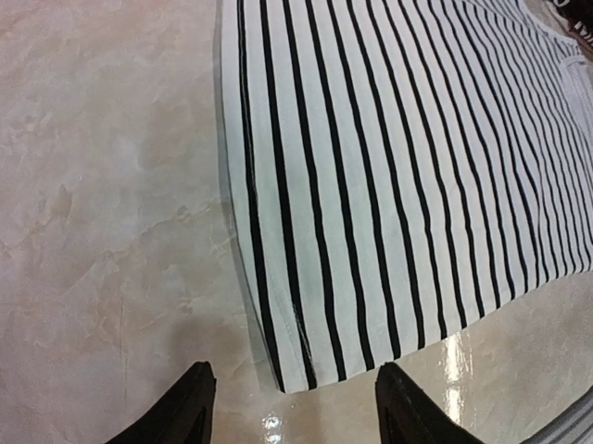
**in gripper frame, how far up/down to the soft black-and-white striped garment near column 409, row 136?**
Up 2.0 inches.

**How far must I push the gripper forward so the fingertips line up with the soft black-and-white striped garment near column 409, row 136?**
Around 5.8 inches.

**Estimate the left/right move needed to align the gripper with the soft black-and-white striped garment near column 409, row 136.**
Right 3.1 inches.

